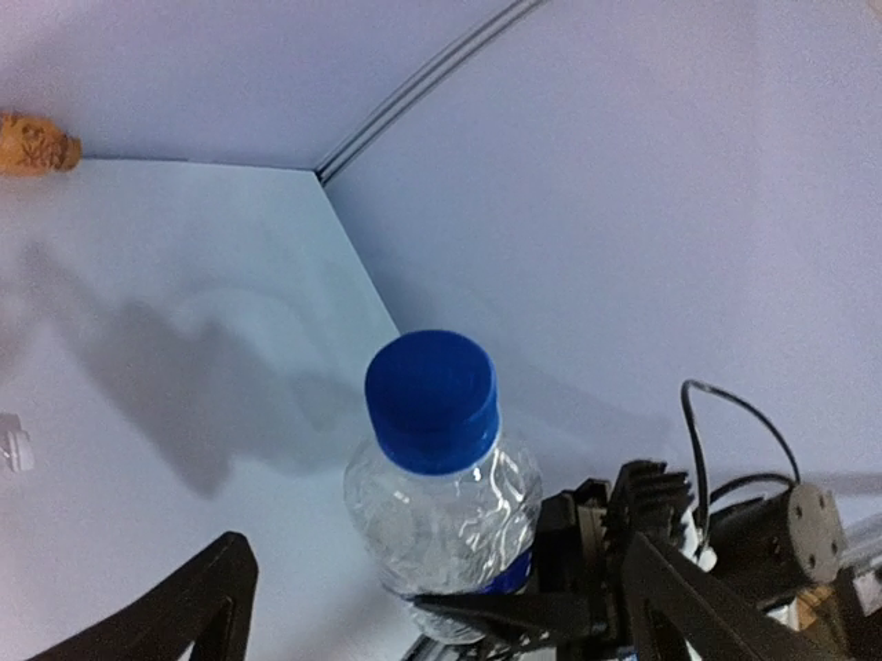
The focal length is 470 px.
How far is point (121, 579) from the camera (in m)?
0.290
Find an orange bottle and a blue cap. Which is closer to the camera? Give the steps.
Orange bottle: at (44, 152), depth ≈ 34.2 cm
Blue cap: at (430, 382), depth ≈ 10.5 cm
Compare the depths: 10.5 < 34.2
Closer to the camera: blue cap
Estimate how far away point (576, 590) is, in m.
0.197
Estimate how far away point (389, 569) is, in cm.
16.4
